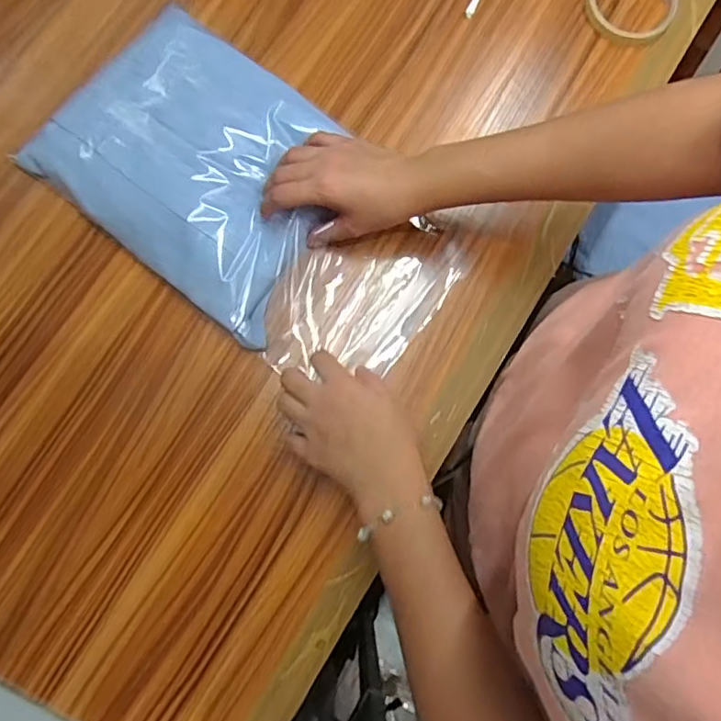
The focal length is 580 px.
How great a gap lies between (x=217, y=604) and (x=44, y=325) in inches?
10.90

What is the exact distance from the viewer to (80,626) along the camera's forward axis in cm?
47.3

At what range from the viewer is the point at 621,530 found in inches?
7.50

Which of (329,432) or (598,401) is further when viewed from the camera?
(329,432)

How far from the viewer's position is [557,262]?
50.9cm

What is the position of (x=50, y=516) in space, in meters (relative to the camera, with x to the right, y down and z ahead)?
(-0.253, 0.125, 0.486)

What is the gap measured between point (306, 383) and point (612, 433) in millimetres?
267

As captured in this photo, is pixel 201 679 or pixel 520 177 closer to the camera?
pixel 520 177

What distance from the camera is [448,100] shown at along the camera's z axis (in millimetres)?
531

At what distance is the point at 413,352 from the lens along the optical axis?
0.494 m

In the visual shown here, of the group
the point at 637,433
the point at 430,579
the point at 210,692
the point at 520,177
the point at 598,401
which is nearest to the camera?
the point at 637,433

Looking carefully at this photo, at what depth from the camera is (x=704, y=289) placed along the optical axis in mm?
207

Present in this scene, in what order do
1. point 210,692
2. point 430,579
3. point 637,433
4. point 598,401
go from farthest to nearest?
point 210,692
point 430,579
point 598,401
point 637,433

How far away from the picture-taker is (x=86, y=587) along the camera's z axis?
0.478m

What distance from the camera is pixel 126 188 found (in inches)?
19.17

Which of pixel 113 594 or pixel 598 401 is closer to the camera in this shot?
pixel 598 401

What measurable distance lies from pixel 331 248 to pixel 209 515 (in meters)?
0.247

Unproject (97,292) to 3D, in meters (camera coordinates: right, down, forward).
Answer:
(-0.230, -0.061, 0.507)

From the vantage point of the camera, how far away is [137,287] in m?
0.505

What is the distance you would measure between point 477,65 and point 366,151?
0.581 ft

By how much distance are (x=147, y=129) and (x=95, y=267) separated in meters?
0.129

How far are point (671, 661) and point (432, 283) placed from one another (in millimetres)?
379

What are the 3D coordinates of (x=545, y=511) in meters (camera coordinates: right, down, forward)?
(0.071, 0.057, 0.225)
